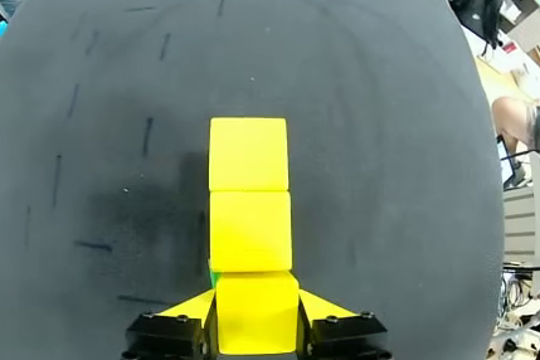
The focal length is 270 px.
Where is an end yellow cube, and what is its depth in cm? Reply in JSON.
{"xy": [251, 222], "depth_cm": 9.5}
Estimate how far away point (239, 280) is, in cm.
9.3
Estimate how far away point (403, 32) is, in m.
0.232
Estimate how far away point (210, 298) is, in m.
0.098
